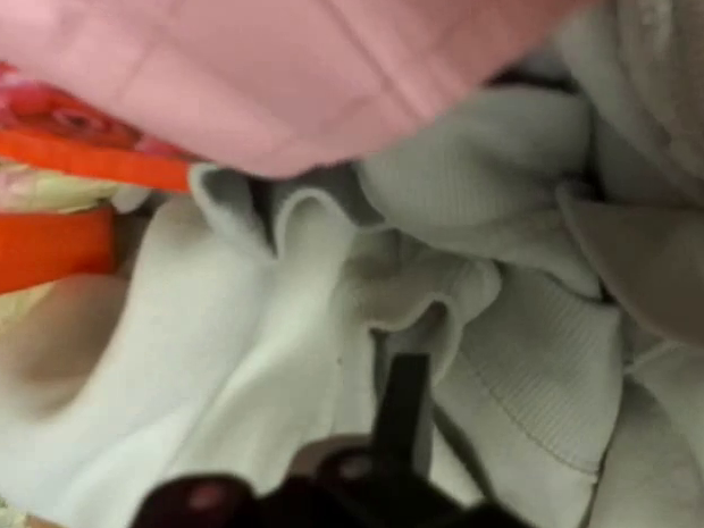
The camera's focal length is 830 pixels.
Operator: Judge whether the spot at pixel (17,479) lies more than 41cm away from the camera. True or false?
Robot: False
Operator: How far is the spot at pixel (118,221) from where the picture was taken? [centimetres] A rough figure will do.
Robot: About 31cm
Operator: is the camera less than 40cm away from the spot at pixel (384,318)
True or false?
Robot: True
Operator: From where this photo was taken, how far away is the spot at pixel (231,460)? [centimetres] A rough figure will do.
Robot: About 23cm
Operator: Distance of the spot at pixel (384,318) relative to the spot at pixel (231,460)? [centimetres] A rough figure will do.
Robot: About 7cm
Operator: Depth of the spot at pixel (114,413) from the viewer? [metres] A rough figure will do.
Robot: About 0.23m
